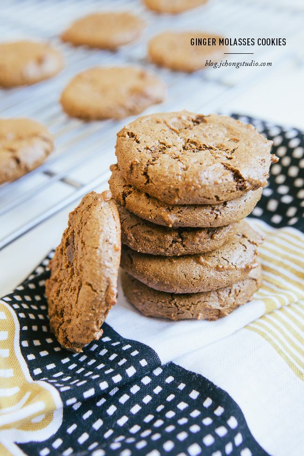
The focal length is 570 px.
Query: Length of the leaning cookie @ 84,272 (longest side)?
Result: 2.6 inches
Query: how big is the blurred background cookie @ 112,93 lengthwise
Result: 2.8 inches
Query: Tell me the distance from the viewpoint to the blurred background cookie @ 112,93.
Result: 15.1 inches
